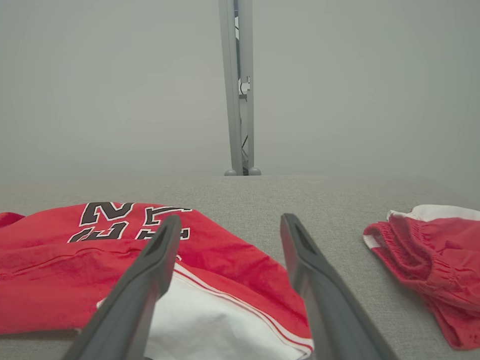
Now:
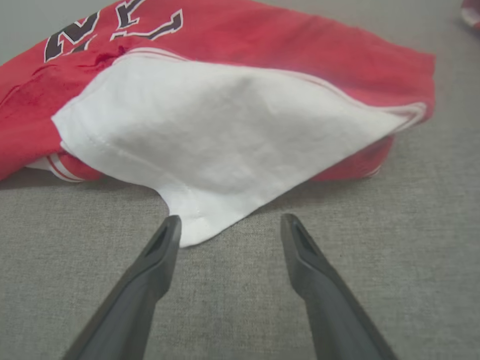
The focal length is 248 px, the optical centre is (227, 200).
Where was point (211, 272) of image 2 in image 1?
out of view
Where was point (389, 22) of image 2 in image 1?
[320, 235]
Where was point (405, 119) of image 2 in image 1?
[302, 354]
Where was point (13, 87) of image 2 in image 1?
[60, 256]
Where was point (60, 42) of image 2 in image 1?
[96, 214]
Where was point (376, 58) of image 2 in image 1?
[297, 295]
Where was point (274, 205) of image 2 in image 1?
out of view
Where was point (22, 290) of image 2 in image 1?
out of view
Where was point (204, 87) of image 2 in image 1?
[199, 314]
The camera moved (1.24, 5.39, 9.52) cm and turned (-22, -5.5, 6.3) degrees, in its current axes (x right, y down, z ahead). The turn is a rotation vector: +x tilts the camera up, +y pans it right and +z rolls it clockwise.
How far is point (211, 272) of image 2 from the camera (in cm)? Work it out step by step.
Match in image 1: out of view, so can't triangulate
Depth ≈ 12.1 cm
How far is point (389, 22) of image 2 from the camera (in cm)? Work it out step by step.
Match in image 1: (320, 235)
Lens distortion: too large to triangulate
Depth ≈ 18.8 cm
